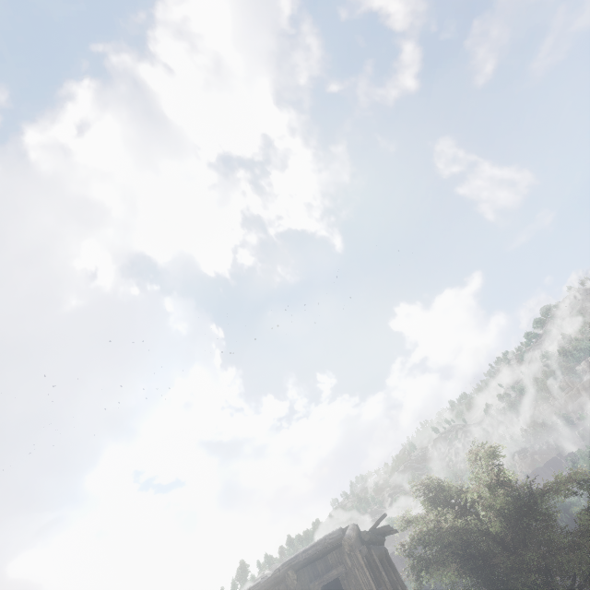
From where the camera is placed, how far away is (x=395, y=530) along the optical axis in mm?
14570

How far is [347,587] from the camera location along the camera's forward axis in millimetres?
9602

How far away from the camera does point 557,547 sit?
18516 mm

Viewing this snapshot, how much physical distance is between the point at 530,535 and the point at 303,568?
17.6 m

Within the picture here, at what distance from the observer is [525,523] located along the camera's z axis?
17078 mm

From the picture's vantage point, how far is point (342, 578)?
32.1 ft

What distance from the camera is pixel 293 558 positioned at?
10602 millimetres

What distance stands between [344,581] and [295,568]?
1743 millimetres

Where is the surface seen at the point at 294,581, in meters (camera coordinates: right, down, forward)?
(-0.02, 9.86, 10.16)

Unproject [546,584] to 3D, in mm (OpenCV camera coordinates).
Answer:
(14663, 16923, 17219)

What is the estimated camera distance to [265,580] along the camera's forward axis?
10500mm

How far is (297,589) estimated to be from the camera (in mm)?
10039

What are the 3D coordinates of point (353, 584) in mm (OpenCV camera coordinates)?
(1912, 9437, 9633)

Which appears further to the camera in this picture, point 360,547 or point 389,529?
point 389,529

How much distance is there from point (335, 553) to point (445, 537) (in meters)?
11.7

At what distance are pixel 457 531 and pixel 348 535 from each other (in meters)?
12.5

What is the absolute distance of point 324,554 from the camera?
408 inches

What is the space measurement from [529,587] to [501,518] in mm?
3458

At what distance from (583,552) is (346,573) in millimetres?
16264
